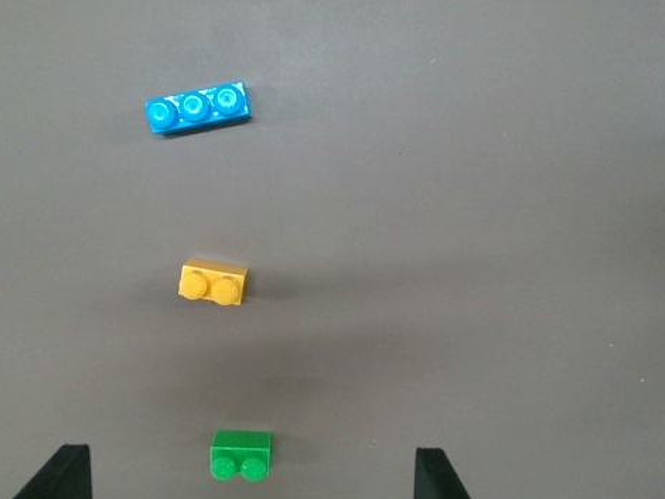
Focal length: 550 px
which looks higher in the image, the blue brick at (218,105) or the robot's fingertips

the blue brick at (218,105)

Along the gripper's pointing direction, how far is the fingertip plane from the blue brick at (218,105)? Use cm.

35.5

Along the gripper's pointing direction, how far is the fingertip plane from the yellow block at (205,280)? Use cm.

37.7

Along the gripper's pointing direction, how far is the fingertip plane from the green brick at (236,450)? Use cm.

40.3

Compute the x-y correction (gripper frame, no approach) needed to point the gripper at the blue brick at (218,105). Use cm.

5.6 to the left / 16.7 up

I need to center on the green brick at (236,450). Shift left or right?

left

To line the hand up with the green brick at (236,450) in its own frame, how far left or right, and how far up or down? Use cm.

4.7 to the left / 18.5 down

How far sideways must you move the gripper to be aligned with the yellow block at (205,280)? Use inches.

2.9 to the left

